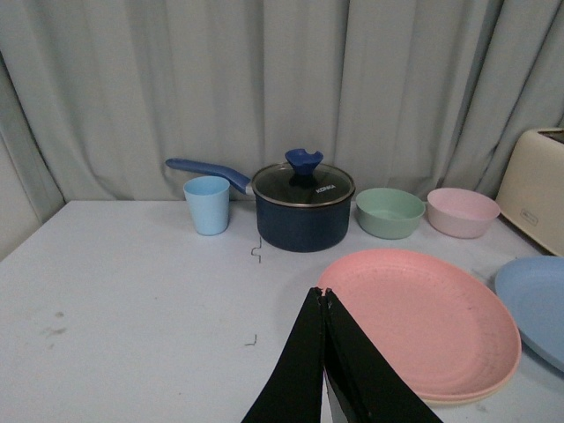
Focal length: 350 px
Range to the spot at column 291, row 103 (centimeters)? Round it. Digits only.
58

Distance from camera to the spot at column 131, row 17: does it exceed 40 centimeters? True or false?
true

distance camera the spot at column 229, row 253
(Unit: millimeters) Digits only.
565

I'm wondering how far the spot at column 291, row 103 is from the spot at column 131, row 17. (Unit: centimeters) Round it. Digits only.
27

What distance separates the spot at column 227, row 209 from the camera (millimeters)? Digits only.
604

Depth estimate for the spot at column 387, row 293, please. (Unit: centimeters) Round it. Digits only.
47

